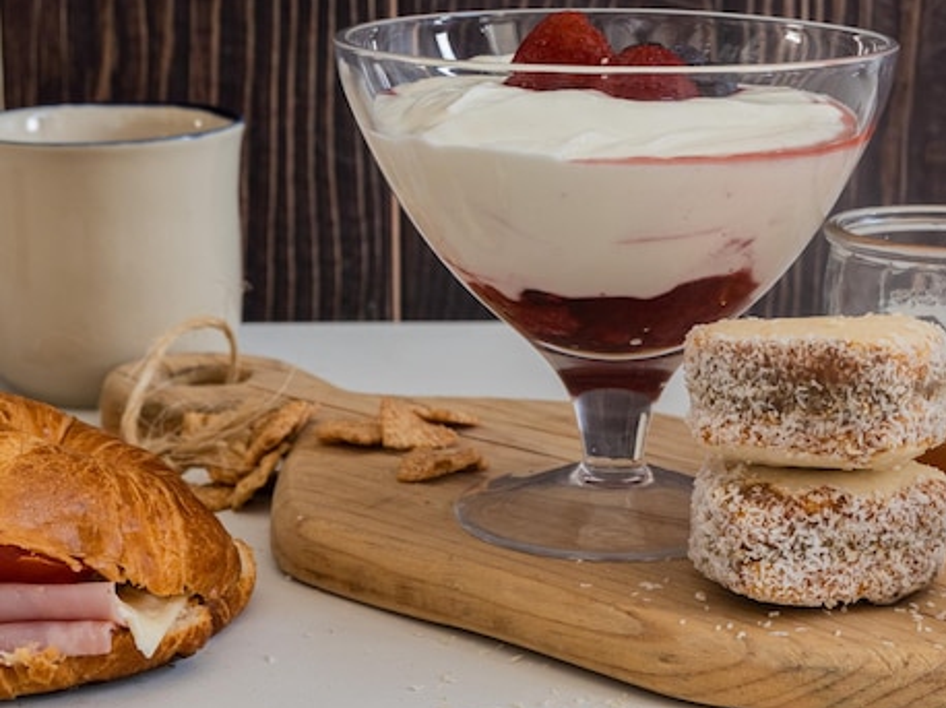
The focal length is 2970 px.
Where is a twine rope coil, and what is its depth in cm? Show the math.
Pixel: (201, 438)
Endpoints: (176, 465), (205, 316)
Apparent size = √((205 - 176)² + (465 - 316)²) = 152 px
Actual size ≈ 4.3 cm
Distance from the camera = focal length × actual size / apparent size = 2970 × 4.3 / 152 = 84.0 cm
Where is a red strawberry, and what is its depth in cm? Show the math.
Pixel: (560, 50)
Endpoints: (507, 81), (600, 31)
Apparent size = √((600 - 507)² + (81 - 31)²) = 106 px
Actual size ≈ 2.6 cm
Distance from the camera = focal length × actual size / apparent size = 2970 × 2.6 / 106 = 72.8 cm
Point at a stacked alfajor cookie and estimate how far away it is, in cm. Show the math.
Pixel: (821, 457)
Endpoints: (816, 318), (825, 605)
Apparent size = √((825 - 816)² + (605 - 318)²) = 287 px
Actual size ≈ 6.7 cm
Distance from the camera = focal length × actual size / apparent size = 2970 × 6.7 / 287 = 69.3 cm
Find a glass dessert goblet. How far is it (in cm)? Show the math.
Pixel: (612, 209)
Endpoints: (558, 556), (641, 11)
Apparent size = √((641 - 558)² + (556 - 11)²) = 551 px
Actual size ≈ 13.6 cm
Distance from the camera = focal length × actual size / apparent size = 2970 × 13.6 / 551 = 73.3 cm
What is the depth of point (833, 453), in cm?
68.4
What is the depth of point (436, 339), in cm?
103.9
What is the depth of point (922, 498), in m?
0.699
